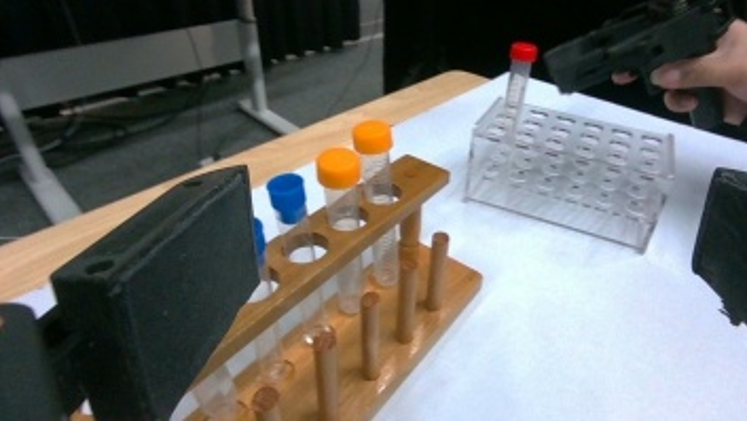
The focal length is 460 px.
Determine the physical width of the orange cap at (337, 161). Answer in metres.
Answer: 0.019 metres
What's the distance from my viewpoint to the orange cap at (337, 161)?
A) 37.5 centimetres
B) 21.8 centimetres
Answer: B)
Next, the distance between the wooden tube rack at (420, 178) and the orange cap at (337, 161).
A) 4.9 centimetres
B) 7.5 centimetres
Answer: B)
